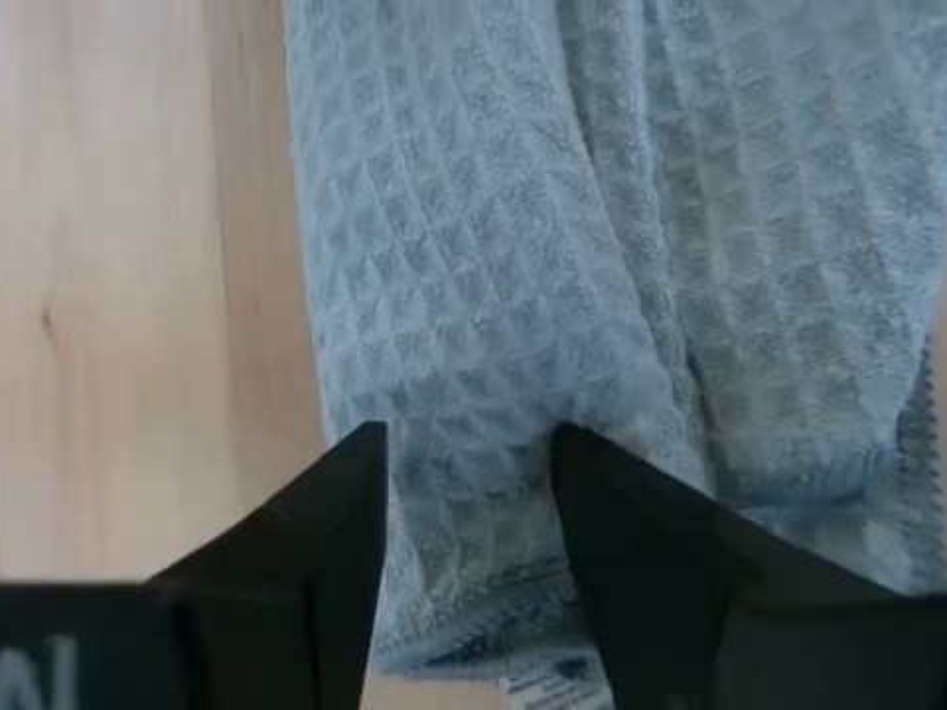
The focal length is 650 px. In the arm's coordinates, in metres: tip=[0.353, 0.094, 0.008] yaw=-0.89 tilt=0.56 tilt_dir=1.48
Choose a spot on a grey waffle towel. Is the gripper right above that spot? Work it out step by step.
Grey waffle towel: at (628, 186)
Going straight down, the gripper lands at: (485, 467)
Error right in the picture ≈ 0.023 m
Error up in the picture ≈ 0.047 m
Picture right, in the arm's axes = (cos(yaw), sin(yaw)) = (cos(-0.89), sin(-0.89)) = (0.629, -0.777)
Picture up, in the arm's axes = (-sin(yaw), cos(yaw)) = (0.777, 0.629)
Move = error right * picture right + error up * picture up = 0.023 * (0.629, -0.777) + 0.047 * (0.777, 0.629) = (0.051, 0.012) m
Target = tip + move = (0.353, 0.094) + (0.051, 0.012) = (0.404, 0.106) m
Distance to move = sqrt(0.051^2 + 0.012^2) = 0.052 m
Lined up (within 0.02 m)? 0.052 >= 0.02, so no
